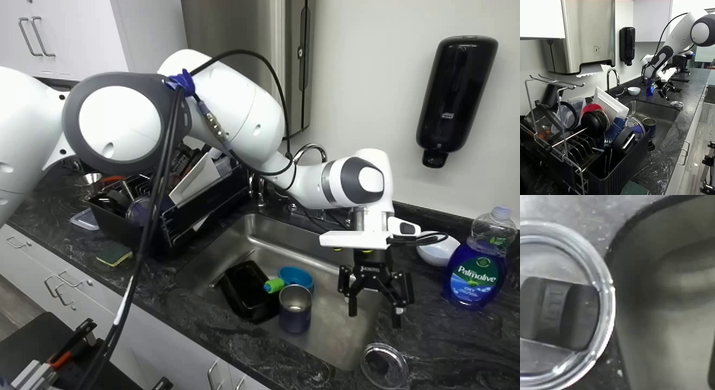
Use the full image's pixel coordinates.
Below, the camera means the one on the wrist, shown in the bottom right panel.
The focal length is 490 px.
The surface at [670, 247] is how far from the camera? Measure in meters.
Around 0.340 m.
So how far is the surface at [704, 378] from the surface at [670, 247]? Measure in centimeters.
Around 9.5 cm.
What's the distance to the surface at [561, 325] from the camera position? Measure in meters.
Around 0.236 m.
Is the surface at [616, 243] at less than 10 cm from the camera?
No.
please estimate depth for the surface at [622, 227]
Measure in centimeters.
Around 25.1 cm.
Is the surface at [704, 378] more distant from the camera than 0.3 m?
Yes.
